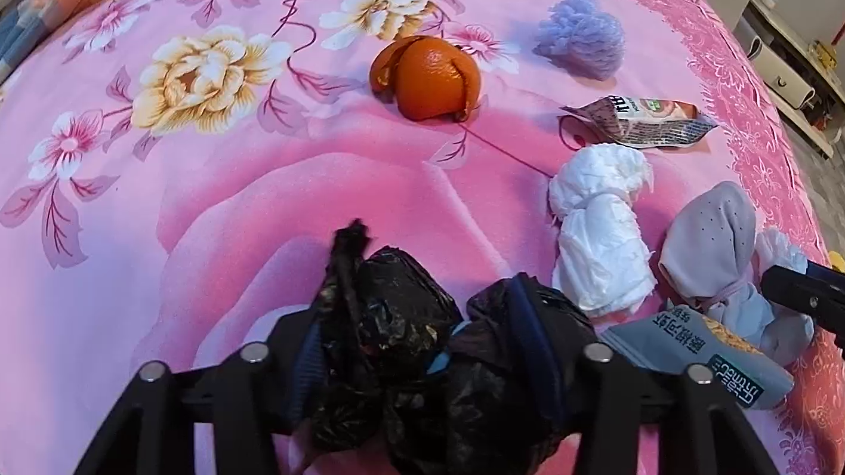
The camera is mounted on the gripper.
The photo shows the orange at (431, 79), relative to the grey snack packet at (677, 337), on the left.
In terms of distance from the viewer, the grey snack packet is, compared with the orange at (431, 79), closer.
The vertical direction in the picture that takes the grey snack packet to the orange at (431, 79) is up.
